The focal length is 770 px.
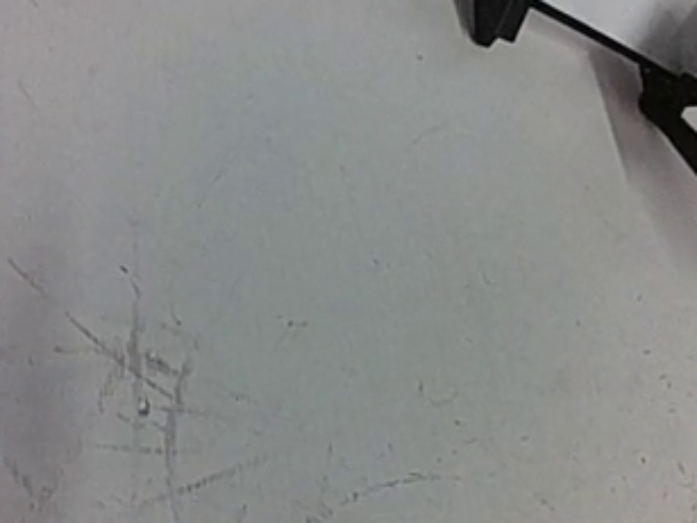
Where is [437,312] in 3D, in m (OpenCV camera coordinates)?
(0.035, 0.020, 0.305)

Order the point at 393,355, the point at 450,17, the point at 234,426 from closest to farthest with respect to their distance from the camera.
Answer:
the point at 234,426 → the point at 393,355 → the point at 450,17

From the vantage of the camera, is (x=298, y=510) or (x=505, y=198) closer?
(x=298, y=510)

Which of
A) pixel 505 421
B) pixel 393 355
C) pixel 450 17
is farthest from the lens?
pixel 450 17

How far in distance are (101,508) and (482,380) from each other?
0.163 metres

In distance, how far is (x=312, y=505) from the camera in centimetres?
24.6

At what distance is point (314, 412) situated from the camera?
0.258 metres

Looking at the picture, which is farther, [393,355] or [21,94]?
[393,355]

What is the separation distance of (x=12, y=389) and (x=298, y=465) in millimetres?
96

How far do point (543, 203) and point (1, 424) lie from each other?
26.8cm

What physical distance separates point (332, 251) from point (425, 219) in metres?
0.052

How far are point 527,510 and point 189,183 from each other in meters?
0.185

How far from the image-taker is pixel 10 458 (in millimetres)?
197

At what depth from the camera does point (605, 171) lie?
0.413 metres

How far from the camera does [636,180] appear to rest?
433mm

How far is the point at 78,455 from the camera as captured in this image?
20.9 cm

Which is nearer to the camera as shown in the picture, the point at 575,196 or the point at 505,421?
the point at 505,421

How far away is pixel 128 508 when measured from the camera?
0.212 metres

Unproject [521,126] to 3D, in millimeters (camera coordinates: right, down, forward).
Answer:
(86, -68, 379)

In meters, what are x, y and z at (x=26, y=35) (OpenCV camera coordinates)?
(-0.109, -0.076, 0.238)

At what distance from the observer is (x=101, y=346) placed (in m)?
0.223

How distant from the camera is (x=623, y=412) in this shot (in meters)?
0.357

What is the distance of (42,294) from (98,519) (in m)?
0.067
